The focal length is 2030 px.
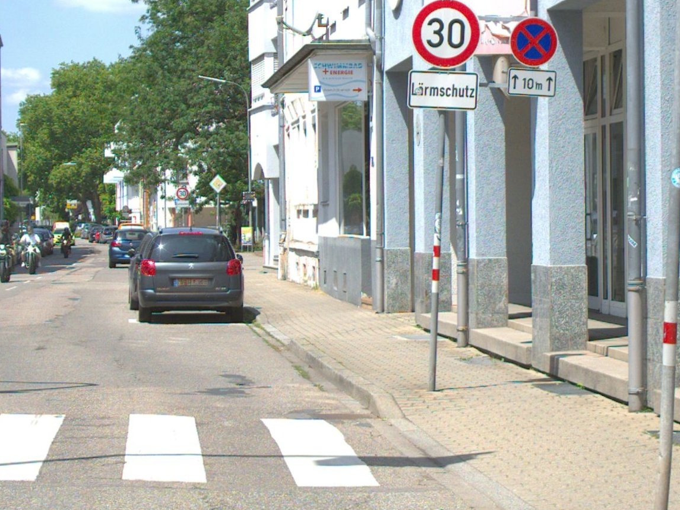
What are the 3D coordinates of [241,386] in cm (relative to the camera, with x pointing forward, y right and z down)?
(1983, -96, 128)

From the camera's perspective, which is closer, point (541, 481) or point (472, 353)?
point (541, 481)

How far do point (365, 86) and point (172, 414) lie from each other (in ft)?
51.6

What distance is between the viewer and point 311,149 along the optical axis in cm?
4850

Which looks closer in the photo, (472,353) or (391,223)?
(472,353)

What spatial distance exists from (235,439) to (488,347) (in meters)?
8.83

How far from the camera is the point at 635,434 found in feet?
46.8

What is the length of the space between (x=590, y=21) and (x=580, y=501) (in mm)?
8280

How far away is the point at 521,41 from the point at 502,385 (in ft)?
10.8

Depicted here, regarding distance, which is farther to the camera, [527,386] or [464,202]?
[464,202]

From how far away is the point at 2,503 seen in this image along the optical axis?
37.0 feet

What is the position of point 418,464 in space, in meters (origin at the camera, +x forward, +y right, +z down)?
(13.49, 0.52, 1.38)

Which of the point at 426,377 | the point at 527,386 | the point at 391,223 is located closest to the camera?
the point at 527,386

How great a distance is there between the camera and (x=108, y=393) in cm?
1816

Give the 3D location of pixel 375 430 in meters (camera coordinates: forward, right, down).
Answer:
(15.47, 0.27, 1.32)

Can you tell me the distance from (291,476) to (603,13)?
7777 millimetres

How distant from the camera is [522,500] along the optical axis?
38.3 ft

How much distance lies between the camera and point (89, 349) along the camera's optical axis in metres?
24.7

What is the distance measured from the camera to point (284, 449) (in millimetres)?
14016

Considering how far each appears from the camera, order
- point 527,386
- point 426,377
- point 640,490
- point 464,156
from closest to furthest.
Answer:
point 640,490 < point 527,386 < point 426,377 < point 464,156

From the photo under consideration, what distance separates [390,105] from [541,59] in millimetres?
14397

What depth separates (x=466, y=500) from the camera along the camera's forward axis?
11763 millimetres

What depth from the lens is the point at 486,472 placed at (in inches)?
510
